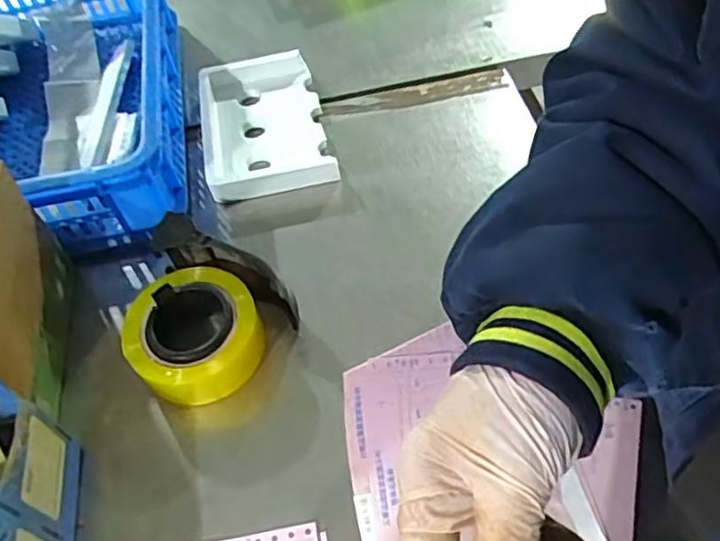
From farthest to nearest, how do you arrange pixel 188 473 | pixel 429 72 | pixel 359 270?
1. pixel 429 72
2. pixel 359 270
3. pixel 188 473

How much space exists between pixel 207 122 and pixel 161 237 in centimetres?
19.7

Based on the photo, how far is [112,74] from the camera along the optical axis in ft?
2.313

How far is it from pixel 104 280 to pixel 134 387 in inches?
5.76

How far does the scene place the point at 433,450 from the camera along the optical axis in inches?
10.45

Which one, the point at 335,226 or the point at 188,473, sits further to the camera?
the point at 335,226

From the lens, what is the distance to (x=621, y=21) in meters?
0.334

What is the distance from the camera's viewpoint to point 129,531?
19.50 inches

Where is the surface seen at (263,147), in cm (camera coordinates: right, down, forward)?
(-10.2, -13.1, 69.9)

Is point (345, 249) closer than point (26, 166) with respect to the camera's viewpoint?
Yes

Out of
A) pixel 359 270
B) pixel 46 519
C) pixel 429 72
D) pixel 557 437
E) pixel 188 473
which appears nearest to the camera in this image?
pixel 557 437

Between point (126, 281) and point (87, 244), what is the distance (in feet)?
0.163

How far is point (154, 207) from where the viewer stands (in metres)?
0.629

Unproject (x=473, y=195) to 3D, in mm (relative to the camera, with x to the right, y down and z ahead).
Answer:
(115, -76, 665)

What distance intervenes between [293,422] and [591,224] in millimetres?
329

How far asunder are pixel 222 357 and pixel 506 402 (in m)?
0.312

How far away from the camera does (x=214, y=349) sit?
0.530m

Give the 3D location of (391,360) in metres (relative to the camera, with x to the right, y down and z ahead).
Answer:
(0.025, 0.070, 0.502)

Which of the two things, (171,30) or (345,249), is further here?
(171,30)

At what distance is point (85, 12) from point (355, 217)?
0.434m

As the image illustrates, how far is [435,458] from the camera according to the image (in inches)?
10.41

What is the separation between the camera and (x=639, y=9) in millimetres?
323

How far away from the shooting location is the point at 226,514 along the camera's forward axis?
488 mm
